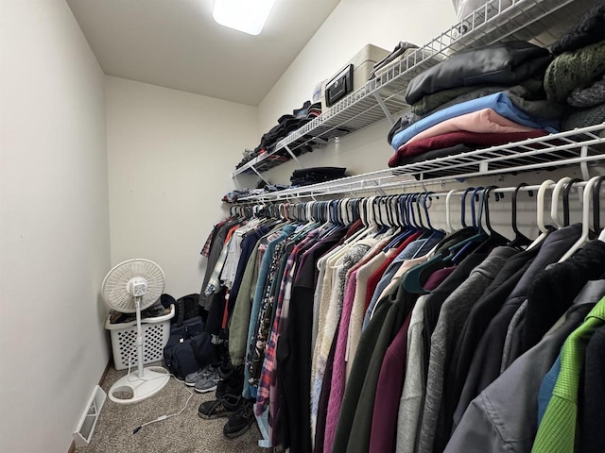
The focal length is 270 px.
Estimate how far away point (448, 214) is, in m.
0.728
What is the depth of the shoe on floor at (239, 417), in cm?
146.7
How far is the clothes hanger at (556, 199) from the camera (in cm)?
52.6
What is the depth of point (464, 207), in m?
0.704
